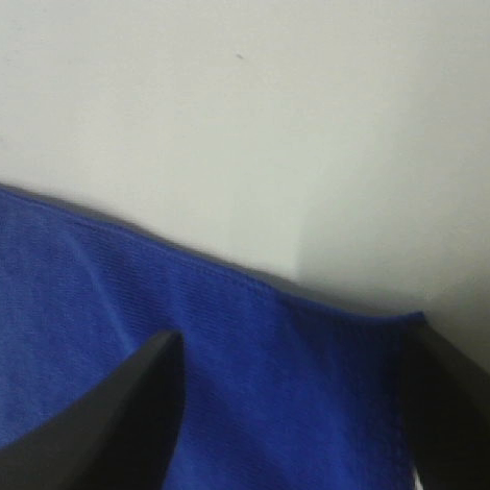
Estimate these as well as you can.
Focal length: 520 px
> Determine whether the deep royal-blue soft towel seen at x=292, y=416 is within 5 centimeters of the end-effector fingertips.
Yes
